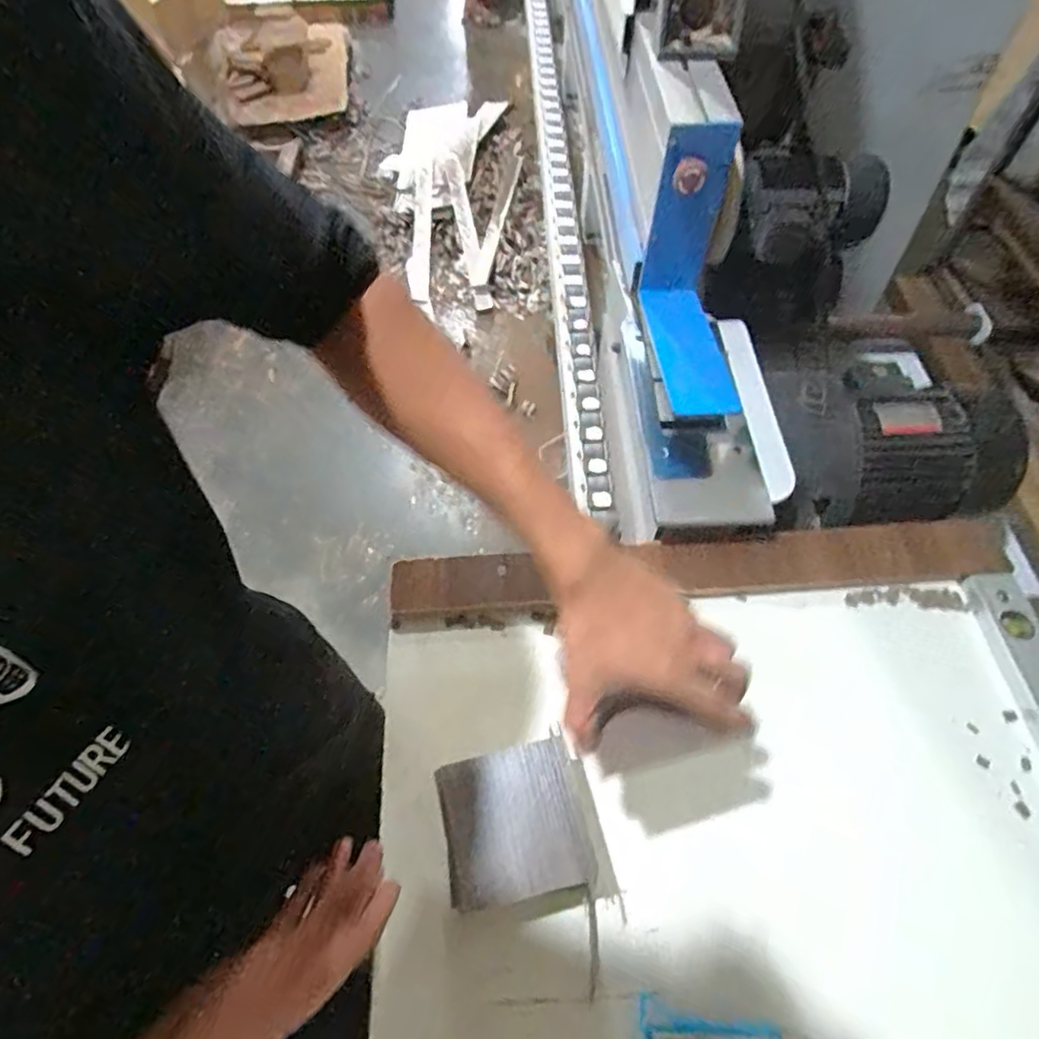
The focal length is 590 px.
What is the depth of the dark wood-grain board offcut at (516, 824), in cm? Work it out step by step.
Endpoints: (500, 750), (527, 902)
True span: about 13.3 cm
Span in pixels = sqrt((527 - 500)^2 + (902 - 750)^2) = 154 px
Depth = focal length * true span / span in pixels = 590 * 13.3 / 154 = 51.0 cm
